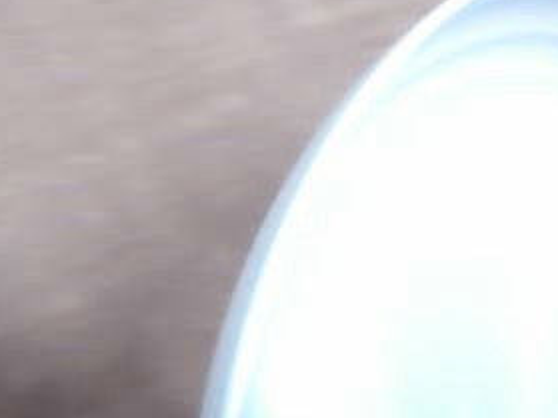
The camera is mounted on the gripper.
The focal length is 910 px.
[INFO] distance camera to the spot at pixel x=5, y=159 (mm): 385
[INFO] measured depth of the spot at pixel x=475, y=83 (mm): 182
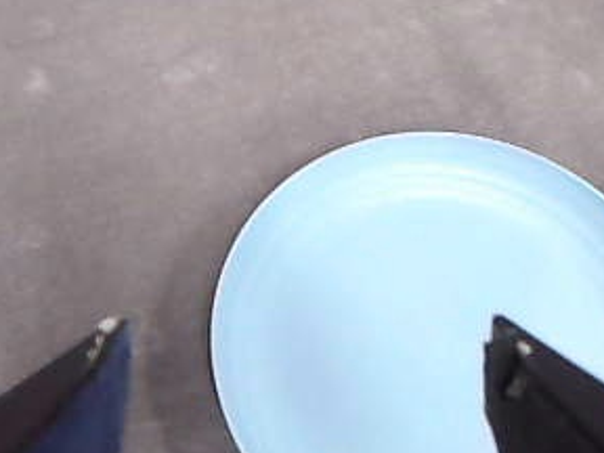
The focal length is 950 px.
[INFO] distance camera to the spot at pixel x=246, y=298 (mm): 412
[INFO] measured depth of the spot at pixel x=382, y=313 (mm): 421
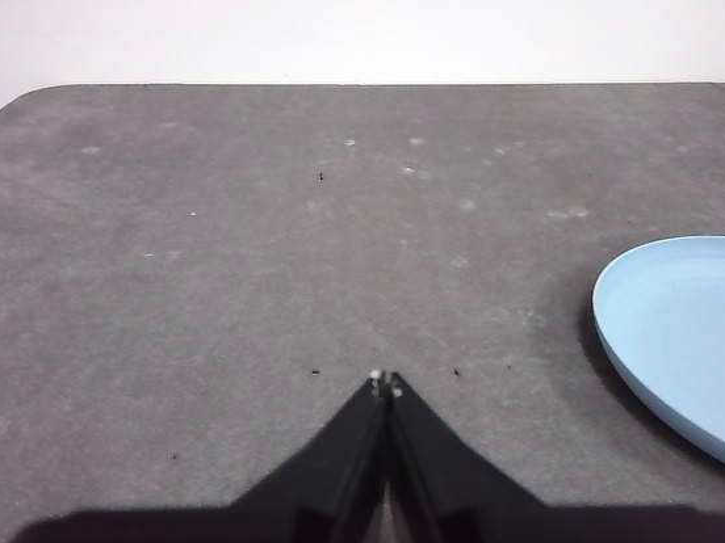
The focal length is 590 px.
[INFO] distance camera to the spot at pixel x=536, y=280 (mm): 384
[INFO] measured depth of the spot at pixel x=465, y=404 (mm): 291
